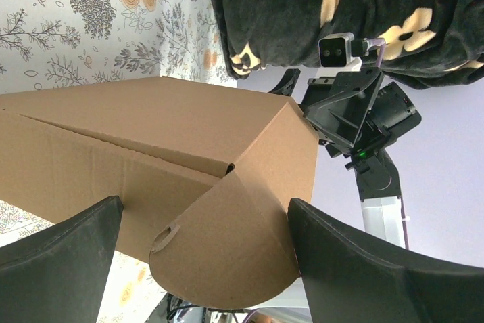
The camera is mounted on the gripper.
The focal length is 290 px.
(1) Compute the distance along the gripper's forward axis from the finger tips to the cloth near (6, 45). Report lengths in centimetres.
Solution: 11.2 cm.
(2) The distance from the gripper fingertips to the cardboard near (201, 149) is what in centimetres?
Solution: 2.7 cm.
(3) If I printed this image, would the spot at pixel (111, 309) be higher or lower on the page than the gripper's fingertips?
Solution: Lower.
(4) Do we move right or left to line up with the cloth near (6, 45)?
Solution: Left.
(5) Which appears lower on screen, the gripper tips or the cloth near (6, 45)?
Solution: The gripper tips.
